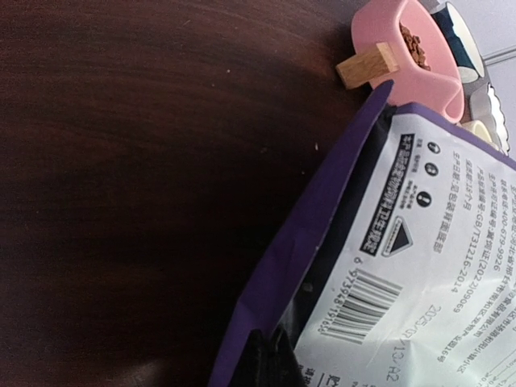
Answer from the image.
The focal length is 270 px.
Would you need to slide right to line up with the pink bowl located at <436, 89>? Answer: Yes.
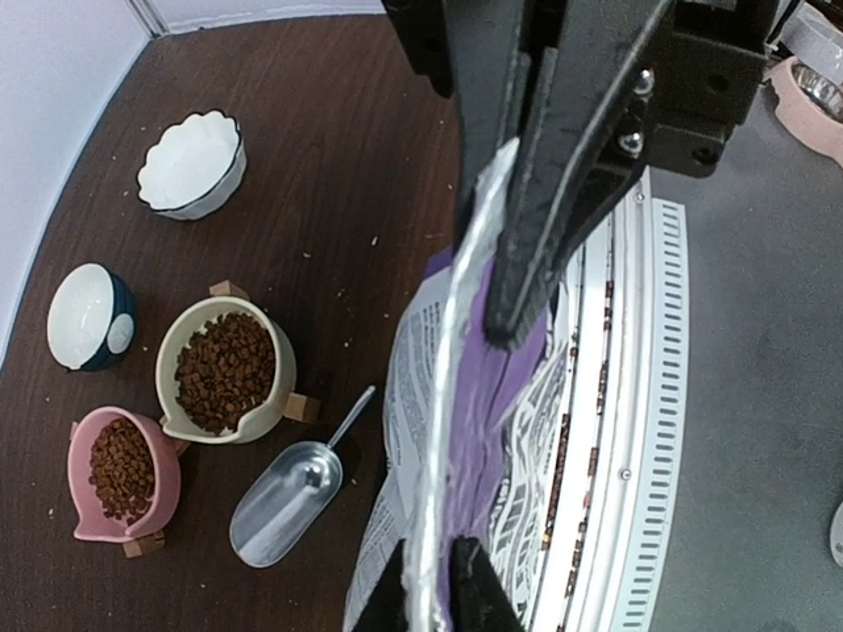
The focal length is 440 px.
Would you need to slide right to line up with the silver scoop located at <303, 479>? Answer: No.
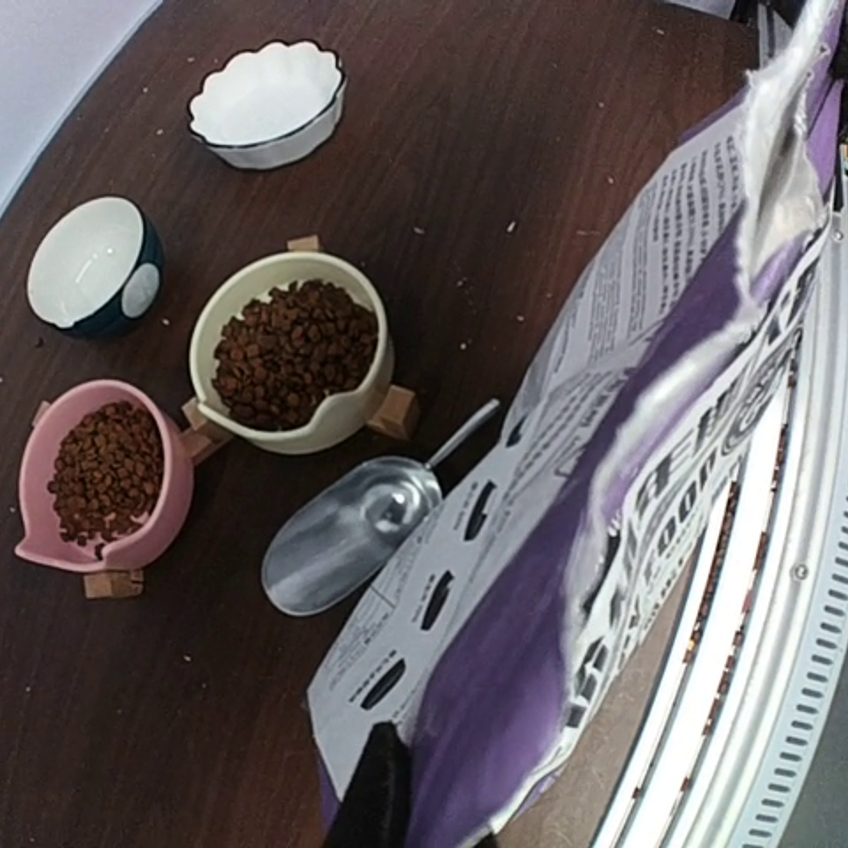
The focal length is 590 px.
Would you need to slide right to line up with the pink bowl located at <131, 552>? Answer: No.
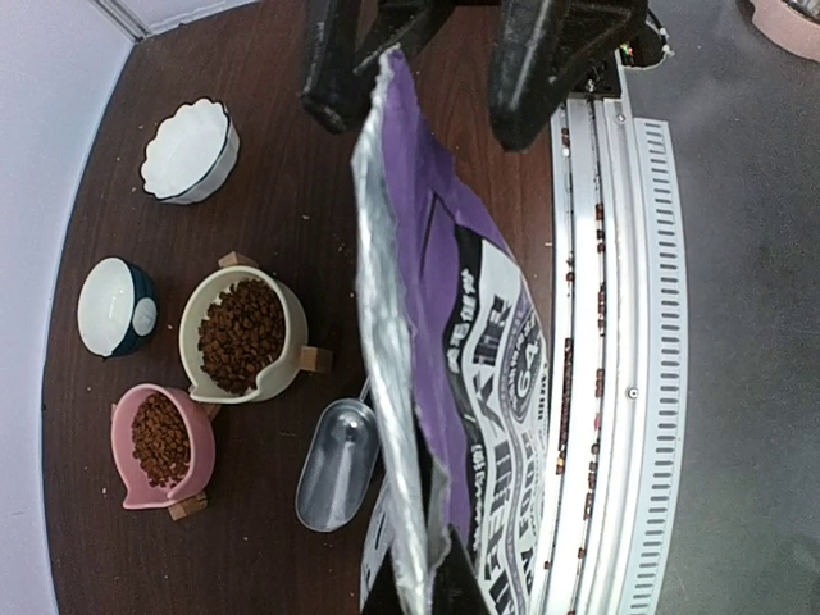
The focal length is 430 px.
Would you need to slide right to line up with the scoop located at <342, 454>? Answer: No.
